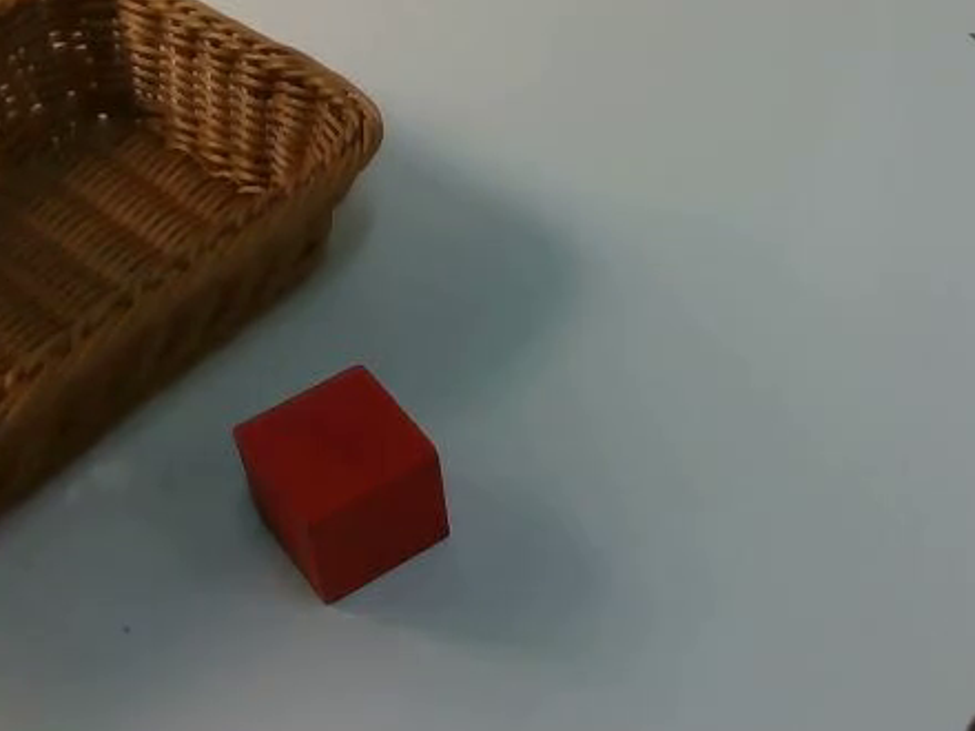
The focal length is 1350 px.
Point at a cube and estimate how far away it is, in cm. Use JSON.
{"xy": [342, 484], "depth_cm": 42.2}
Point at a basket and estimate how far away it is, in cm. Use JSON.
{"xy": [342, 107], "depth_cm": 52.4}
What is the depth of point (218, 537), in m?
0.467
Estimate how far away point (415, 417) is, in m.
0.502
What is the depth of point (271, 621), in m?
0.446
